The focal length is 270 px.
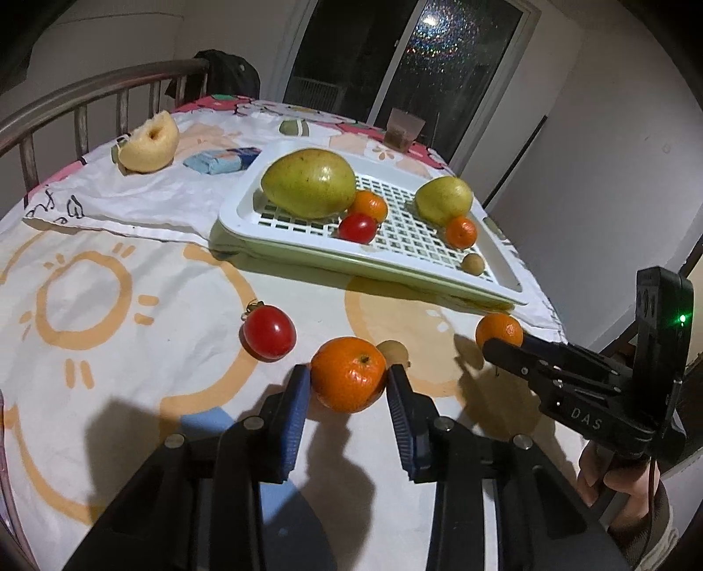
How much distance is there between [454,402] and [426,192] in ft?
0.807

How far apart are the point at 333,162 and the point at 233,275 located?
0.414ft

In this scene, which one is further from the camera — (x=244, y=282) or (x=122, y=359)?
(x=244, y=282)

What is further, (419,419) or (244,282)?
(244,282)

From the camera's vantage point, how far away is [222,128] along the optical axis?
368 millimetres

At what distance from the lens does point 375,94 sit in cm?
159.5

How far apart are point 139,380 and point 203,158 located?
0.885 ft

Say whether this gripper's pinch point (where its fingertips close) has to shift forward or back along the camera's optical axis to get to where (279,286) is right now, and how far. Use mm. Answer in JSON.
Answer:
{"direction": "forward", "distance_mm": 68}

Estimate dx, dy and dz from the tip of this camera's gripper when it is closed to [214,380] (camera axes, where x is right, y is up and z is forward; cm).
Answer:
(-7.5, -0.9, 0.4)

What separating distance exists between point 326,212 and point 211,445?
0.202 m

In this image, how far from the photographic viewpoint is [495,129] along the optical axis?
151.5 cm

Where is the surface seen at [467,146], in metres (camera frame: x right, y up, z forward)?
(0.955, 1.239, 1.738)

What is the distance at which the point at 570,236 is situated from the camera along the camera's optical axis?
1.180 meters

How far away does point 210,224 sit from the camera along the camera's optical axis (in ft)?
0.655

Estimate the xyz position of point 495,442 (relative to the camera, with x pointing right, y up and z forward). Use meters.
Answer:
(0.049, -0.046, 0.070)

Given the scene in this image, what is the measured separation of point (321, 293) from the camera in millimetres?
207

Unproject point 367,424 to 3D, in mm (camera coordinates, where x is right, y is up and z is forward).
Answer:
(12, -72, 148)

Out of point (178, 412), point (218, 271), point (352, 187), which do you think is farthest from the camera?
point (352, 187)

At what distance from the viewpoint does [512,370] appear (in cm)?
15.5

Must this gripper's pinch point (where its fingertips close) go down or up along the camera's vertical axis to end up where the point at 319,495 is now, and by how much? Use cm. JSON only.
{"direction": "down", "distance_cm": 6.3}

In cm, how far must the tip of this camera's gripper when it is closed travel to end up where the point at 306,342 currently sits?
5.1

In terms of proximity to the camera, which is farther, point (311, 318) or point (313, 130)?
point (313, 130)

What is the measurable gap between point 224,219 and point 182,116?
0.460 metres

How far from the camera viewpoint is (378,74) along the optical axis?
1470 mm

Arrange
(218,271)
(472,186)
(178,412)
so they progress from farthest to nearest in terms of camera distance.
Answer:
(472,186) → (218,271) → (178,412)

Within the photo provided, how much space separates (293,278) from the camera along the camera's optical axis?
0.208 m

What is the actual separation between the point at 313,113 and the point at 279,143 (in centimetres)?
51.0
